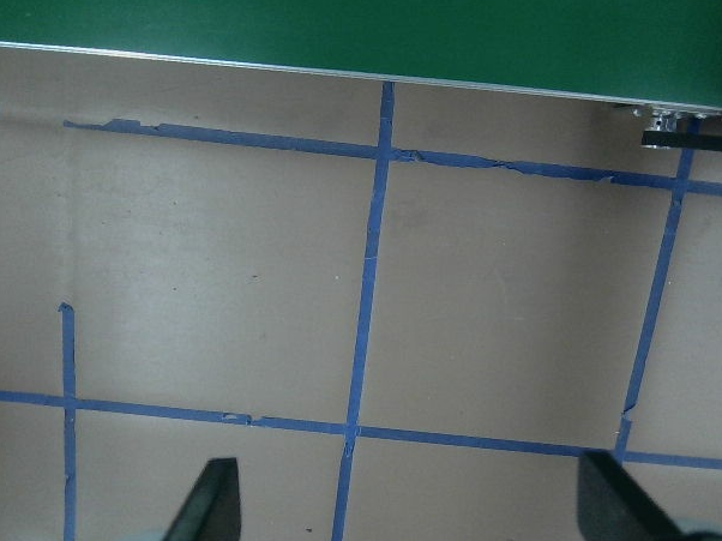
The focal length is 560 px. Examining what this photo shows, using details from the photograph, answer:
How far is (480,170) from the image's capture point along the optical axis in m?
0.442

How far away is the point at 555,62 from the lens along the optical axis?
35.4 cm

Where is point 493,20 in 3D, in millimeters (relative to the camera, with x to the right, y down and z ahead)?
(84, -157, 350)

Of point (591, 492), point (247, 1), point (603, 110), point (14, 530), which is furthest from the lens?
point (14, 530)

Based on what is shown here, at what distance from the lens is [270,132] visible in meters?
0.436

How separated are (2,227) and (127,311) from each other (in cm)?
12.0

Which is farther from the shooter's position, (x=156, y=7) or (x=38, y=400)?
(x=38, y=400)

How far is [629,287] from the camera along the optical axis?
463 millimetres

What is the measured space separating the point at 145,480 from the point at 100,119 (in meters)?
0.316

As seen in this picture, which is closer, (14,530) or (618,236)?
(618,236)

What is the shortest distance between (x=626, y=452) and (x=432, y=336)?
0.208 meters

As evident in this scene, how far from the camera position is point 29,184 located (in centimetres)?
44.7

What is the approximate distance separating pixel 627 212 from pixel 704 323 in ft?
0.394

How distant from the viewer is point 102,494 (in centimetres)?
51.0

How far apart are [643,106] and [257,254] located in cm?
30.9

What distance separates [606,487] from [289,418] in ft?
1.285

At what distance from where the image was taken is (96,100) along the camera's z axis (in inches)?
16.98

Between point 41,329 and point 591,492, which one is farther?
point 41,329

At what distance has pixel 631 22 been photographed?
34.9cm

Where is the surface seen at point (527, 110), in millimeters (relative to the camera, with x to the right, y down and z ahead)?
(129, -124, 431)

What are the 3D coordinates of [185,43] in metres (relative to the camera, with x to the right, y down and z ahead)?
(-0.112, -0.144, 0.353)

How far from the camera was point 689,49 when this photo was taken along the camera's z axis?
1.155 ft

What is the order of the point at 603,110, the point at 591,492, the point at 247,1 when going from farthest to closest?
the point at 603,110 > the point at 247,1 > the point at 591,492
